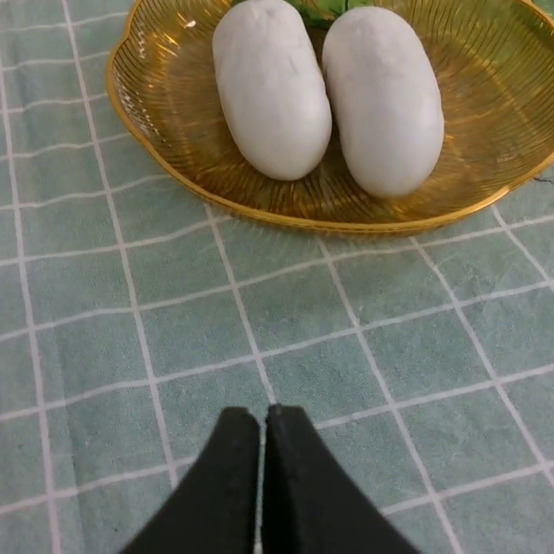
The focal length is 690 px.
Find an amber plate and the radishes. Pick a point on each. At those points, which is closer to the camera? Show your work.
Amber plate: at (522, 131), depth ≈ 37.3 cm
Radishes: at (275, 92), depth ≈ 33.4 cm
Comparison: 33.4 < 37.3
Closer to the camera: radishes
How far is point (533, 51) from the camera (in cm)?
39.4
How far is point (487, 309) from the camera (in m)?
0.317
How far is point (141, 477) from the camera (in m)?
0.272
